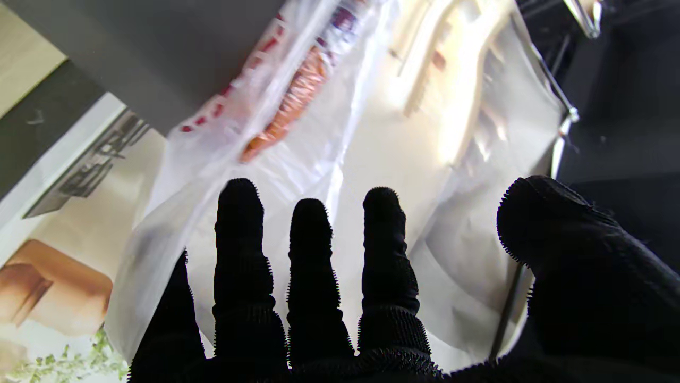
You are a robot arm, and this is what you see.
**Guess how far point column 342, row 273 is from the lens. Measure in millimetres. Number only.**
562

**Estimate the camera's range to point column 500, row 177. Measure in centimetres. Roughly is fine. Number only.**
88

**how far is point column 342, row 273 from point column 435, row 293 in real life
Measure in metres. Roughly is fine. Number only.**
0.30

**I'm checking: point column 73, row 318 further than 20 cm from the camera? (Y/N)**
Y

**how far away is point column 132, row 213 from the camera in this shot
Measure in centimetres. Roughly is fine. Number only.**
43

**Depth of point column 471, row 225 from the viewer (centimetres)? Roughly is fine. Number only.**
78

